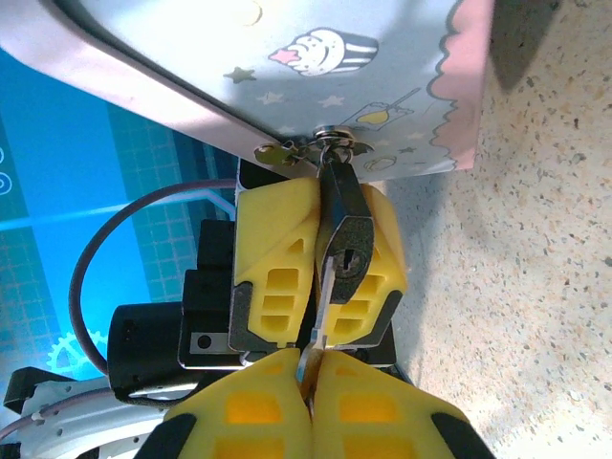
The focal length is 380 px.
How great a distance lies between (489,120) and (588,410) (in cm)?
13.0

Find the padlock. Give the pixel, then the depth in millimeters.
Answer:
(346, 240), 100 millimeters

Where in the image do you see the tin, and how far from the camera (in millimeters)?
[316, 57], 81 millimeters

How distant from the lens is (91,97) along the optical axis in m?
0.69

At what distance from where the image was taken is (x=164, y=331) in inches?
8.73

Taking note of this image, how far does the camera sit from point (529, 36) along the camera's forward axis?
0.14m

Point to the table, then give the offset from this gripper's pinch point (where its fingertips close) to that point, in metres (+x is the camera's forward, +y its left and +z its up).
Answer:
[535,288], offset (0.071, -0.100, 0.010)

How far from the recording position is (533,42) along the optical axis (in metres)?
0.14

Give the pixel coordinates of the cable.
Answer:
(89, 251)

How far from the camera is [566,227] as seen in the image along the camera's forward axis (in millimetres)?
140

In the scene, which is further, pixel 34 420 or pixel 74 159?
pixel 74 159

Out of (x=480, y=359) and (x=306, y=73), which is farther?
(x=480, y=359)

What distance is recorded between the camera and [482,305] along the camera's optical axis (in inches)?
8.49

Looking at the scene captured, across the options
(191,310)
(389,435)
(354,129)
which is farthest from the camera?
(191,310)

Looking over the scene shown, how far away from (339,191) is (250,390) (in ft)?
0.18

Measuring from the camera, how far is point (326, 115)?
107mm

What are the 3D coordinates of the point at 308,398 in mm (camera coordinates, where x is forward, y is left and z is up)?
(69, 0, -30)

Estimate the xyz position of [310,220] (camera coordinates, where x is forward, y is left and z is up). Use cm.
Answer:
(11.1, -0.1, 0.4)

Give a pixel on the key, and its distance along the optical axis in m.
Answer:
(322, 320), 0.094 m

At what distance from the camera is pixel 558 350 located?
0.508ft

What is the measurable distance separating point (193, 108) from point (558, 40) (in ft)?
0.42

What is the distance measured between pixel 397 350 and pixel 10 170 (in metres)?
0.76
